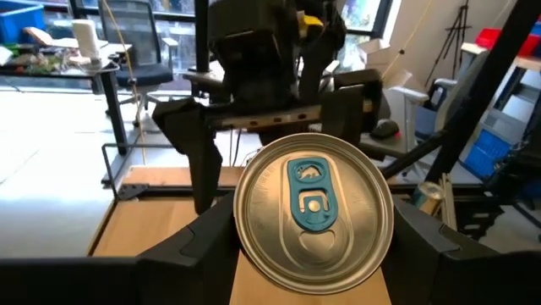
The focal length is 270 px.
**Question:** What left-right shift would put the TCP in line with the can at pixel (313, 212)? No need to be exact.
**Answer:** right: 2 millimetres

